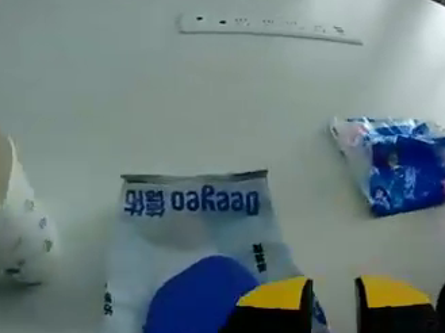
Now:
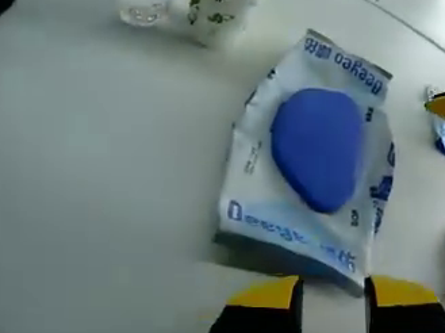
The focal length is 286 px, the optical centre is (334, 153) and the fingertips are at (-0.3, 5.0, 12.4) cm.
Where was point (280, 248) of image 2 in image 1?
out of view
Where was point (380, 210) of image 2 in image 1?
out of view
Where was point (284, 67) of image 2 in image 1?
[117, 275]
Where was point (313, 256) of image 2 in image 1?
out of view
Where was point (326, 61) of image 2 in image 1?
[164, 216]
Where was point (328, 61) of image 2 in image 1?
[166, 215]
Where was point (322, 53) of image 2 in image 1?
[153, 206]
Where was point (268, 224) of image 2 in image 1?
out of view
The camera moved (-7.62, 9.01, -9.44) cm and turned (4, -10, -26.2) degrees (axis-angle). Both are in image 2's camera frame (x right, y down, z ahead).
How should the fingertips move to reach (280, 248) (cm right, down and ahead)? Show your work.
Same point in image 1: out of view, so can't triangulate
Estimated depth ≈ 14.2 cm
Right of the camera ≈ -2.8 cm
Down from the camera ≈ 5.0 cm
From the fingertips = (right, down, depth) - fingertips = (-2.8, 5.0, 14.2) - (-0.3, 5.0, 12.4) = (-2.5, 0.0, 1.8) cm
Between the fingers? no
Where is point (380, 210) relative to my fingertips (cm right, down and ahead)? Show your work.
Same point in image 1: out of view, so can't triangulate
Estimated depth ≈ 21.1 cm
Right of the camera = (x - centre x) × depth / focal length = (380 - 334) × 21.1 / 286 = 3.4 cm
Down from the camera = (y - centre y) × depth / focal length = (210 - 153) × 21.1 / 286 = 4.2 cm
From the fingertips = (right, down, depth) - fingertips = (3.4, 4.2, 21.1) - (-0.3, 5.0, 12.4) = (3.7, -0.8, 8.7) cm
Between the fingers? no
